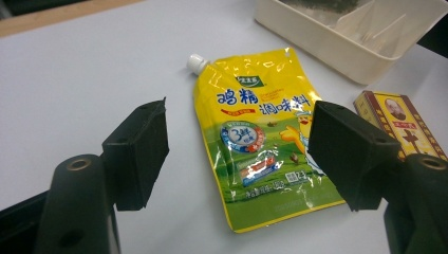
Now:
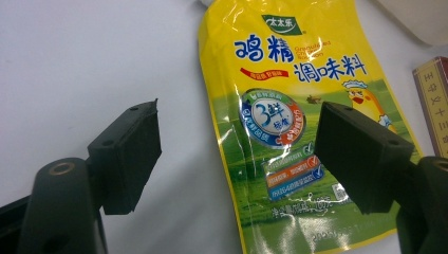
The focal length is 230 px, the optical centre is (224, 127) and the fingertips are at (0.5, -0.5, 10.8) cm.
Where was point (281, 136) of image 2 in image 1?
[248, 146]
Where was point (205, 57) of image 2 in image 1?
[198, 105]
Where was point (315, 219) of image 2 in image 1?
[275, 196]
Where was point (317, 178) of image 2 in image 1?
[274, 170]
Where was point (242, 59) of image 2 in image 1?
[222, 104]
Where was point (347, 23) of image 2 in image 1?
[295, 76]
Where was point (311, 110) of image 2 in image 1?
[269, 130]
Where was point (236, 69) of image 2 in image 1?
[218, 110]
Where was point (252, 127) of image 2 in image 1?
[229, 142]
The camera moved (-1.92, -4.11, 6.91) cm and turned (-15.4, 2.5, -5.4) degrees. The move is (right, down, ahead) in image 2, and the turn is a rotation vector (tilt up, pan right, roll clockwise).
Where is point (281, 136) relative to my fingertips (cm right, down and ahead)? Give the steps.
Same point in image 1: (248, 146)
Lens distortion: small
Corrected for the turn = (248, 146) rotated by (15.4, -2.5, 5.4) degrees = (239, 86)
Disparity in y = 86 - 136 = -50 px
Pixels from centre = 86 - 127 = -41 px
Depth = (focal length · move down - pixels from centre · move ahead) / disparity = (230 · (-4.11) - (-41) · 6.91) / (-50) = (-945.3 - (-283.31)) / (-50) = -661.99 / (-50) = 13.2 cm
Right of the camera = (x - centre x) · depth / focal length = (281 - 224) · 13.2 / 230 = 3.3 cm
Down from the camera = (y - centre y) · depth / focal length = (136 - 127) · 13.2 / 230 = 0.5 cm
From the fingertips = (right, down, depth) - fingertips = (3.3, 0.5, 13.2) - (0.5, -0.5, 10.8) = (2.8, 1.0, 2.4) cm
Would the fingertips close on that exact spot? no
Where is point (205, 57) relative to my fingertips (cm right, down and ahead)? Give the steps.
Same point in image 1: (198, 105)
Lens distortion: small
Corrected for the turn = (198, 105) rotated by (15.4, -2.5, 5.4) degrees = (191, 36)
Disparity in y = 36 - 57 = -21 px
Pixels from centre = 36 - 127 = -91 px
Depth = (focal length · move down - pixels from centre · move ahead) / disparity = (230 · (-4.11) - (-91) · 6.91) / (-21) = (-945.3 - (-628.81)) / (-21) = -316.49 / (-21) = 15.1 cm
Right of the camera = (x - centre x) · depth / focal length = (205 - 224) · 15.1 / 230 = -1.2 cm
Down from the camera = (y - centre y) · depth / focal length = (57 - 127) · 15.1 / 230 = -4.6 cm
From the fingertips = (right, down, depth) - fingertips = (-1.2, -4.6, 15.1) - (0.5, -0.5, 10.8) = (-1.7, -4.1, 4.3) cm
Would the fingertips close on that exact spot? no
